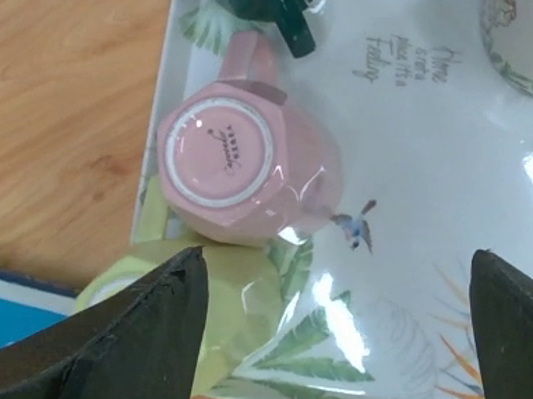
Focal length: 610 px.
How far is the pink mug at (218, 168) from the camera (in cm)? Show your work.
Real size ≈ 7.2 cm
Endpoints: (167, 202), (304, 113)
Size in pixels = √((304 - 167)² + (202 - 113)²) = 163 px
Depth = focal length × real size / size in pixels = 610 × 7.2 / 163 = 26.9 cm
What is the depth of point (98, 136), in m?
0.388
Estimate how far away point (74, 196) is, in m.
0.385
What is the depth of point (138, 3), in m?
0.394
